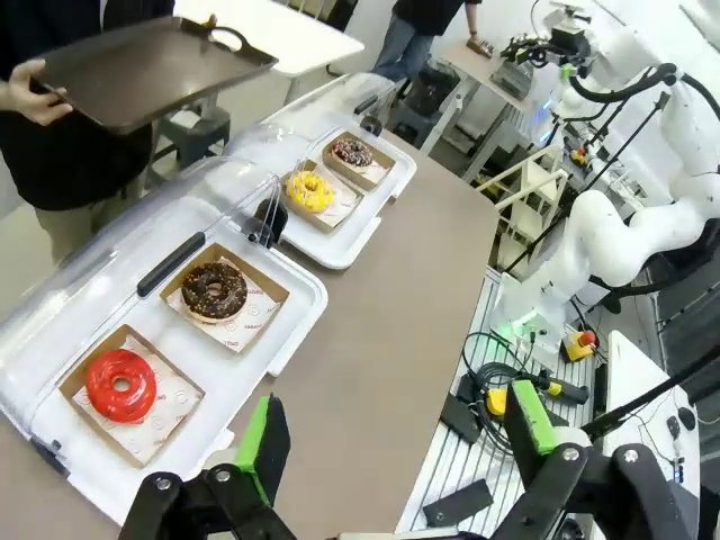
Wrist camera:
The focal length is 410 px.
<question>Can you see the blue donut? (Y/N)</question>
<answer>N</answer>
<question>What is the distance between the camera and the chocolate donut at x=215, y=290? I need it in millimetres. Number only. (Use 'absent' if it's out of view.)</question>
<answer>551</answer>
<question>In this picture, how far from the camera is the yellow donut? I need it in millimetres. Number only. (Use 'absent' if it's out of view.)</question>
<answer>750</answer>
<question>Find a dark sprinkled donut. Give the pixel, then the depth in millimetres. (Use 'absent' if it's out of view.)</question>
<answer>x=351, y=152, 862 millimeters</answer>
